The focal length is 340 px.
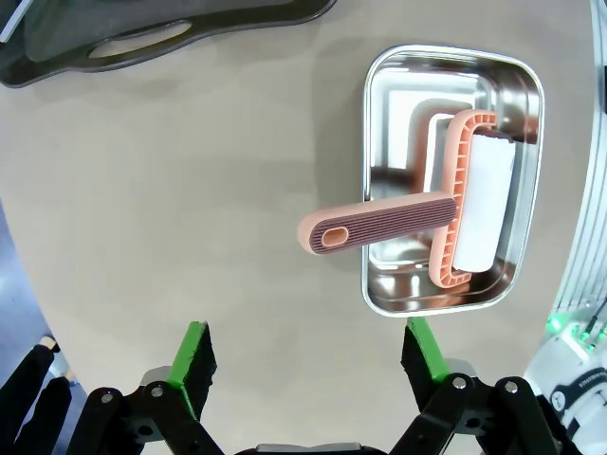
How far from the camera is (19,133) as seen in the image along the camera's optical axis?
23.0cm

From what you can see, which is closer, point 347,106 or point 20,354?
point 347,106

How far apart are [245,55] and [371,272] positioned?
189 millimetres

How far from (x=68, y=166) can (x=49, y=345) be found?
1.640 m

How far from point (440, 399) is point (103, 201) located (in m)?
0.283

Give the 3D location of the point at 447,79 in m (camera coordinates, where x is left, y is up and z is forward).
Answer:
(-0.106, 0.113, 0.222)

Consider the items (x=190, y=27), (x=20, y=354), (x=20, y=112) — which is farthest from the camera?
(x=20, y=354)

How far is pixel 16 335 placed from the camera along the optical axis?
4.400ft

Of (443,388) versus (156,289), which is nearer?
(443,388)

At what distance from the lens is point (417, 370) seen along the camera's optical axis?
0.358 feet

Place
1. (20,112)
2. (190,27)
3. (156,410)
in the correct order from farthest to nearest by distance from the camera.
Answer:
(20,112), (190,27), (156,410)

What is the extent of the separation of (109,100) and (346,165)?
0.193 m

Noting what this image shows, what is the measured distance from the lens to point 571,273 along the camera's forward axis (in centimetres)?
46.7

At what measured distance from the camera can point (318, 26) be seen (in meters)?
0.210

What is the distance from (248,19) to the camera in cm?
19.8

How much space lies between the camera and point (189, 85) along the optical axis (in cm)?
22.5

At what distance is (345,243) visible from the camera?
0.184 meters

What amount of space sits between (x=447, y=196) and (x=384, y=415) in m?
0.302

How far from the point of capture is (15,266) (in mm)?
1177

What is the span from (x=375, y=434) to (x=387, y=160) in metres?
0.353

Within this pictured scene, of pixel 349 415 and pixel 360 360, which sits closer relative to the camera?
pixel 360 360

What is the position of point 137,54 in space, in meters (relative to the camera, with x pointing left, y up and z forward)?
(0.106, 0.114, 0.183)

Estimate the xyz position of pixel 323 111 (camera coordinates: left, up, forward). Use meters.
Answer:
(-0.015, 0.087, 0.236)
